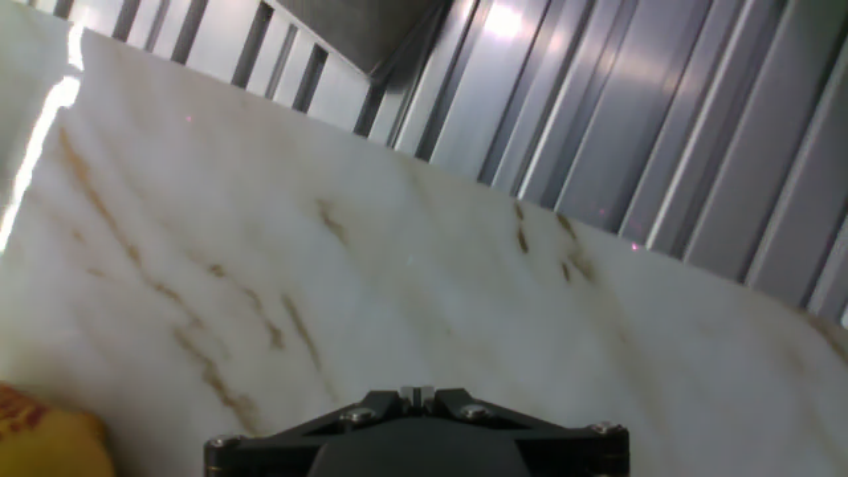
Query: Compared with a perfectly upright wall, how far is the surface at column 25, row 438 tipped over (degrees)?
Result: 13
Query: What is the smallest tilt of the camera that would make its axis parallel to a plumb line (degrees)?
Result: 5
